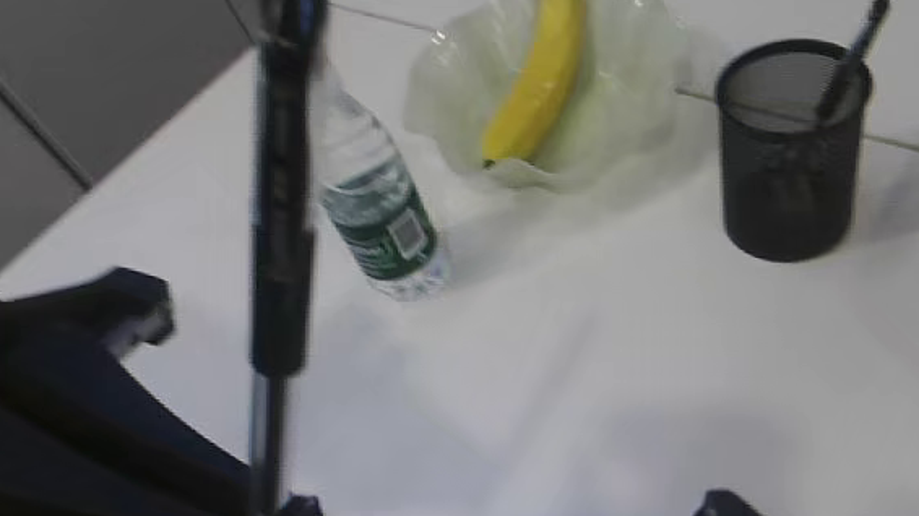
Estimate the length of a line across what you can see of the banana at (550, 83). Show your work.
Physical span ≈ 4.3 cm
Opposite edges: (520, 72), (572, 92)
Apparent span = √((572 - 520)² + (92 - 72)²) = 56 px
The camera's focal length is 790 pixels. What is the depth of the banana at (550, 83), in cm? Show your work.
Distance = focal length × physical span / apparent span = 790 × 4.3 / 56 = 60.7 cm
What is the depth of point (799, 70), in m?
0.48
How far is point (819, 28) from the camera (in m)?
0.63
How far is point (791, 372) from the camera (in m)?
0.46
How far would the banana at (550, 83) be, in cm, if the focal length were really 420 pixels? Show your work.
Distance = focal length × physical span / apparent span = 420 × 4.3 / 56 = 32.2 cm
